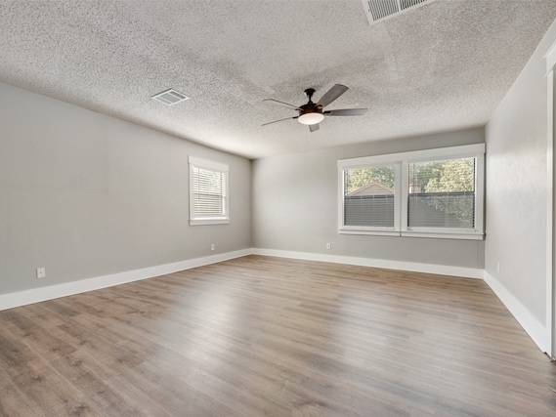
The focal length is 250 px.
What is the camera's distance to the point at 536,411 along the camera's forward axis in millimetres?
1350

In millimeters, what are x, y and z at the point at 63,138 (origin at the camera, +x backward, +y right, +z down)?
(-3334, -2868, -940)

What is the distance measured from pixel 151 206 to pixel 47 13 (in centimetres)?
294

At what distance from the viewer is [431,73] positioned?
2549mm

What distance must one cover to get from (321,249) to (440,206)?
2437 millimetres

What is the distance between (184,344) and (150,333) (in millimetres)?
413

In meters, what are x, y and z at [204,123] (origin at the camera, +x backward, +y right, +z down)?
(-3.97, -1.17, -1.36)

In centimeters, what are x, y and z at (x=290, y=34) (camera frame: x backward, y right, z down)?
(-202, 11, -142)

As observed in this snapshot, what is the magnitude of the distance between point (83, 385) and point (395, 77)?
12.2 ft

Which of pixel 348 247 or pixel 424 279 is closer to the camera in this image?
pixel 424 279

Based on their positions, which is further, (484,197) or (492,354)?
(484,197)

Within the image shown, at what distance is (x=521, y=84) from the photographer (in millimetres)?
2493

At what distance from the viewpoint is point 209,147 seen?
541 centimetres

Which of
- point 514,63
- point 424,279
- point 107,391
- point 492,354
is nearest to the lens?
point 107,391

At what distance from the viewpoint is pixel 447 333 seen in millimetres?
2234

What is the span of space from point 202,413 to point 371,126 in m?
4.18

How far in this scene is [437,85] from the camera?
279cm

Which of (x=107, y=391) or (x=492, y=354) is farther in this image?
(x=492, y=354)

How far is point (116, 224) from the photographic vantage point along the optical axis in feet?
12.7

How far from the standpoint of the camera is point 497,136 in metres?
3.34

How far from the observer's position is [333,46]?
2143 mm

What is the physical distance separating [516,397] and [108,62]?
4080 millimetres

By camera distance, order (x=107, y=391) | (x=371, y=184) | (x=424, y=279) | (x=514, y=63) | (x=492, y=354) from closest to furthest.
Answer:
(x=107, y=391)
(x=492, y=354)
(x=514, y=63)
(x=424, y=279)
(x=371, y=184)
